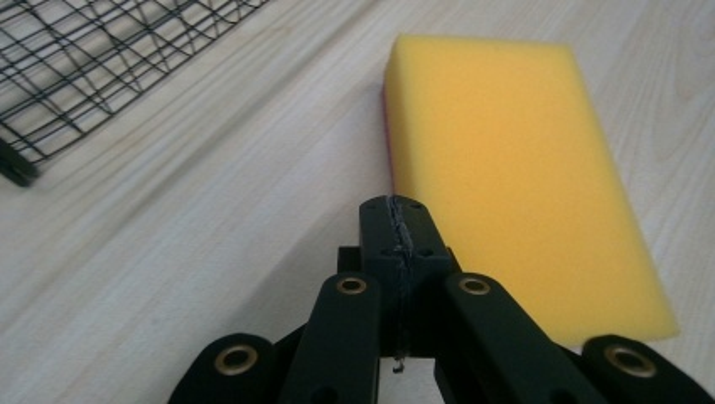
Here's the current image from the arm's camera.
Pixel [373, 180] and pixel [392, 382]: which of them is farther from the lens? Answer in a sentence.

Seen from the camera, of pixel [373, 180] and pixel [392, 382] the further one is pixel [373, 180].

Tell me the distance between pixel [392, 382] and pixel [189, 37]. Measure in inches. No need to be exact. Tell me briefly.

A string stretched from pixel [392, 382] to pixel [189, 37] would measure 6in.

Now find how far pixel [238, 192] is from pixel [360, 186]. Measure in inches. No need to be exact. Tell me briefly.

Measured in 3D, the distance from pixel [360, 186] to pixel [238, 192] is 2in.

How far from the camera would you say pixel [267, 138] is? Measure in inches. No need to be exact. Tell me briefly.

The depth at pixel [267, 138] is 6in.

depth of pixel [360, 186]
Measure in inches. No need to be exact. Tell me briefly.

Pixel [360, 186] is at a depth of 6in.

I'd like to know which is nearer the camera: pixel [189, 37] or pixel [238, 192]. Answer in a sentence.

Looking at pixel [189, 37] and pixel [238, 192], the camera sits closer to pixel [238, 192].

